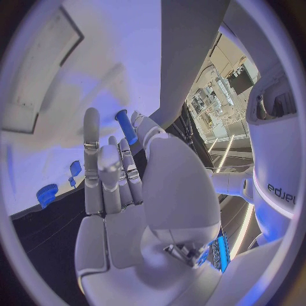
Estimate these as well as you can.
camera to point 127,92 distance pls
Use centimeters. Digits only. 10.4
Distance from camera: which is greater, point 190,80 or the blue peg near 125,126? point 190,80
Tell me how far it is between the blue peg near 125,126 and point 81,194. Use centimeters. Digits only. 95.2
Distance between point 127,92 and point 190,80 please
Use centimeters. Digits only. 20.6
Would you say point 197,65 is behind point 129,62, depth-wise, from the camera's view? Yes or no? yes
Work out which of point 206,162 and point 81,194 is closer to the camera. point 81,194
